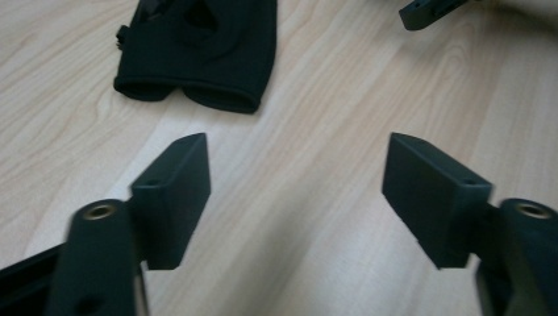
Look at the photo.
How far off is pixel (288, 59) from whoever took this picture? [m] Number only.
0.202
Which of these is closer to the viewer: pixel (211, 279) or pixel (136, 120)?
pixel (211, 279)
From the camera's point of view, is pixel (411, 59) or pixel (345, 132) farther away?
pixel (411, 59)
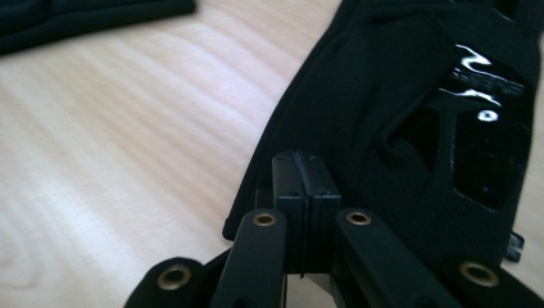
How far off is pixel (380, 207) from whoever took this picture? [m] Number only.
0.098
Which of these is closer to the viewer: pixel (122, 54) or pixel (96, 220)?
pixel (96, 220)
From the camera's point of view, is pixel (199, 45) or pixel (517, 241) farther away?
pixel (199, 45)
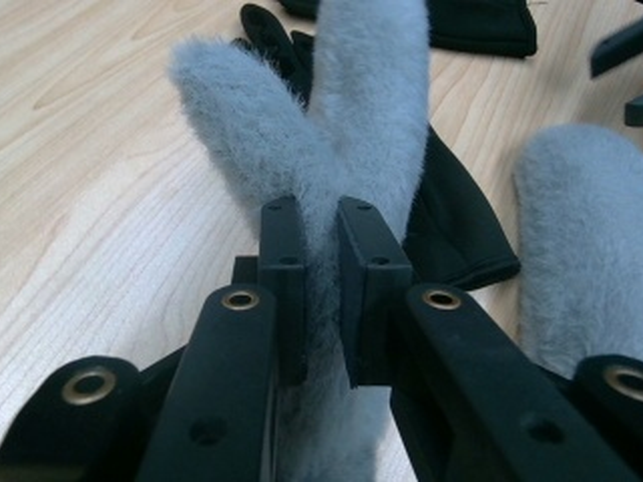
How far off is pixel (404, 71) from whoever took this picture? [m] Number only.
0.164
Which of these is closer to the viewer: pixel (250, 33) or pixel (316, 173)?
pixel (316, 173)
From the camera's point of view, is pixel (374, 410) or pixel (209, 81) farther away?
pixel (209, 81)
